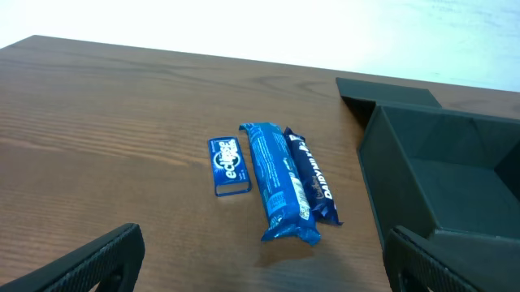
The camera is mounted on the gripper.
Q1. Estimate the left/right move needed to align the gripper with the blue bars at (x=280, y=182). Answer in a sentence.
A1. For the fingers to line up with the blue bars at (x=280, y=182), the hand should shift 19 mm right.

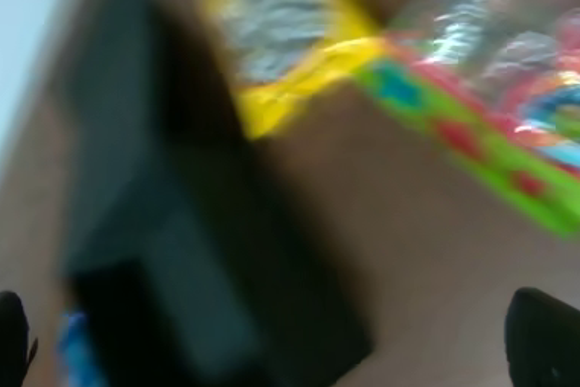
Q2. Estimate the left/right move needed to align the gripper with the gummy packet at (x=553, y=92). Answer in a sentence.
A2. For the fingers to line up with the gummy packet at (x=553, y=92), the hand should shift 129 mm right.

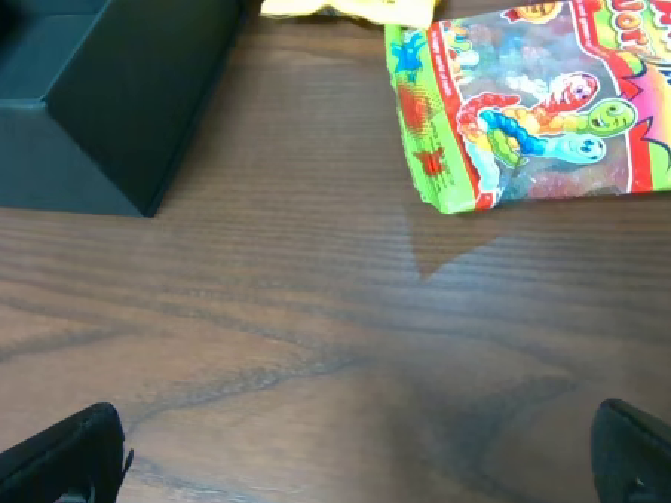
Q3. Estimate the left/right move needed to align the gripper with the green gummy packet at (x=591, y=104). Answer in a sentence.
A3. For the fingers to line up with the green gummy packet at (x=591, y=104), the hand should shift 104 mm right.

